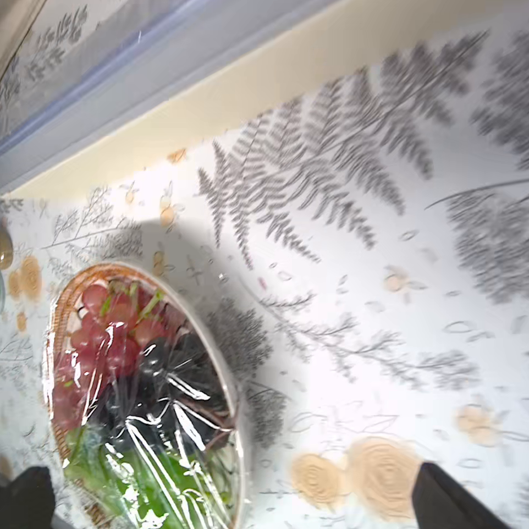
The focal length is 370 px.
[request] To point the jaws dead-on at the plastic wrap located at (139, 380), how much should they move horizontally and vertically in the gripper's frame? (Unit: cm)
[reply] left by 5.6 and down by 6.9
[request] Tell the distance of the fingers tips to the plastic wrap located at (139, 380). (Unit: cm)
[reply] 14.5
